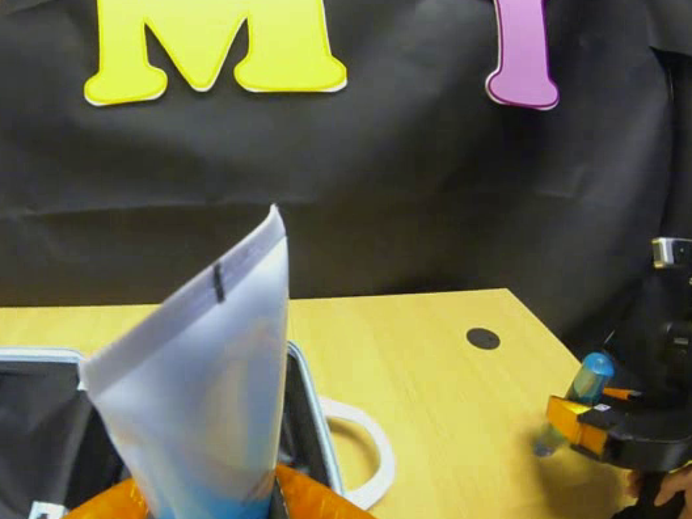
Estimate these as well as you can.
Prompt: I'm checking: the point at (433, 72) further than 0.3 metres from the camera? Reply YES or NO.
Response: YES

